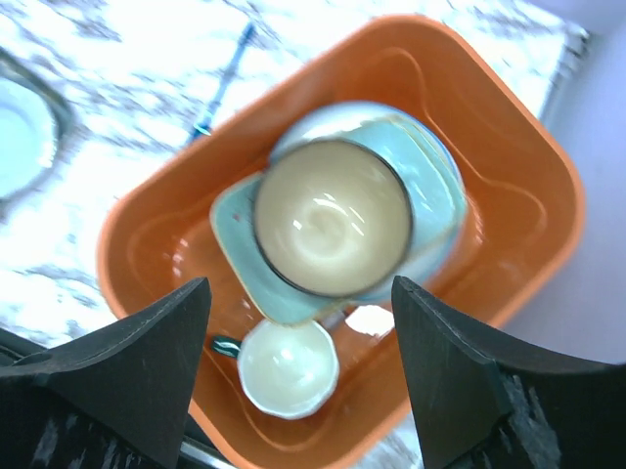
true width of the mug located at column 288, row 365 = 8.3 cm
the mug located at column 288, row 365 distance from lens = 32.2 cm
